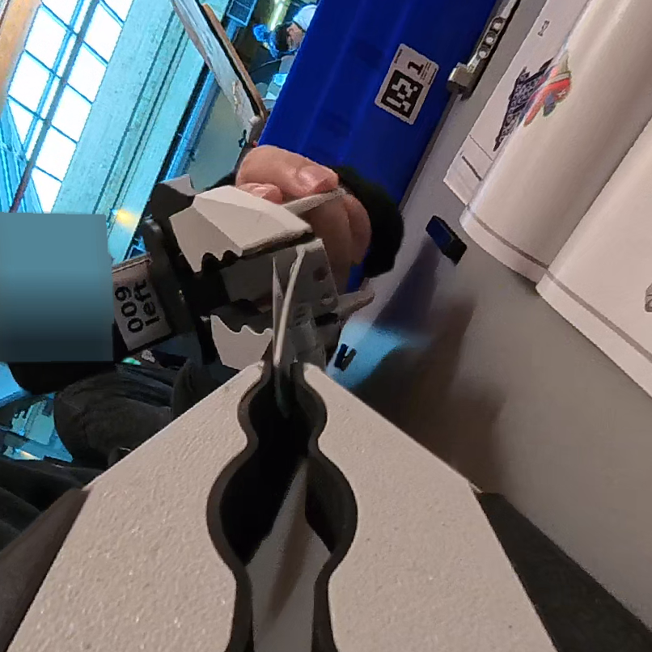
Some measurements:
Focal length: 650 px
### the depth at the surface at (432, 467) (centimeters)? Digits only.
9.9

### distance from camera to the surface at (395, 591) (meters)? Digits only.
0.075

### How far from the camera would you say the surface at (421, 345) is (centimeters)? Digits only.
29.2

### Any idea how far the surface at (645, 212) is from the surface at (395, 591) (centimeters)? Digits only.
13.1

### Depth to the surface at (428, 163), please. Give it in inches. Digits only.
17.6

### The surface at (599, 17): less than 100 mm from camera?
no

